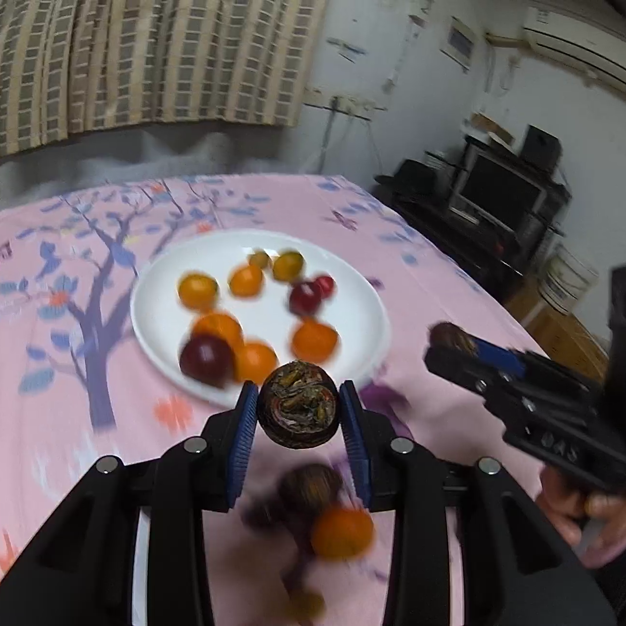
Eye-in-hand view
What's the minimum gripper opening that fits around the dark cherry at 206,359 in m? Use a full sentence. To fit around the dark cherry at 206,359, the fingers should spread 0.037 m.
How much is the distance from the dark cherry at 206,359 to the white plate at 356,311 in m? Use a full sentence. The direct distance between the dark cherry at 206,359 and the white plate at 356,311 works out to 0.186 m.
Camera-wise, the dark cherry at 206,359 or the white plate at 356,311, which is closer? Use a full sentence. Between the dark cherry at 206,359 and the white plate at 356,311, the one that comes first in depth is the dark cherry.
